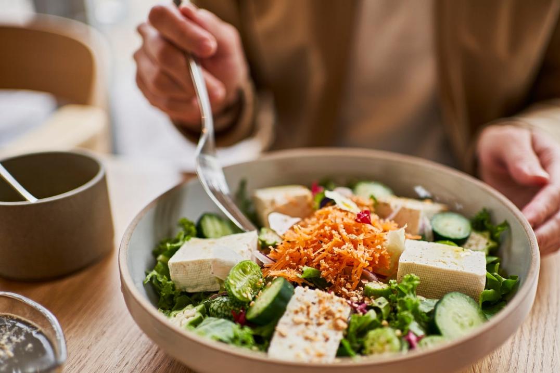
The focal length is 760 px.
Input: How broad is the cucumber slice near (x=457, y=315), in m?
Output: 0.03m.
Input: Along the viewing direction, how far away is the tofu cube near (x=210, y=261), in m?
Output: 0.48m.
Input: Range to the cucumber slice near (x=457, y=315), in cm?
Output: 43cm.
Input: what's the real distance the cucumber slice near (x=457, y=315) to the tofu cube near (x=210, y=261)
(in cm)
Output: 16cm.
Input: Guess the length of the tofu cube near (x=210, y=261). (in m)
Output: 0.06m.
